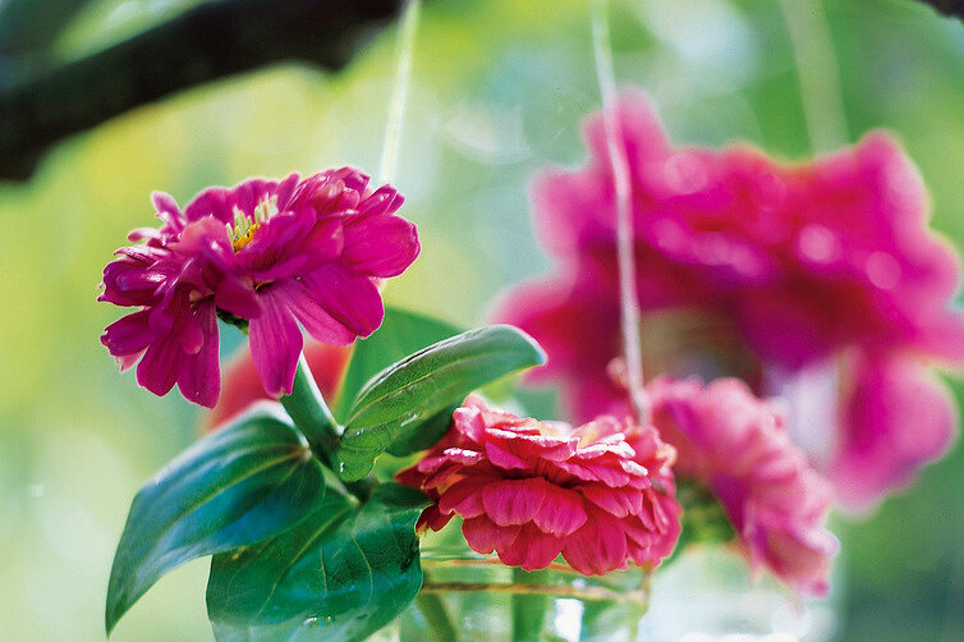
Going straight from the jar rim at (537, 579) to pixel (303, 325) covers 10.0 centimeters.
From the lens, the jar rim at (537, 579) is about 57.2 centimeters away.
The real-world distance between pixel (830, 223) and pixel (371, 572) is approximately 32.2 centimeters.
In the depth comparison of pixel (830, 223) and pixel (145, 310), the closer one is pixel (145, 310).
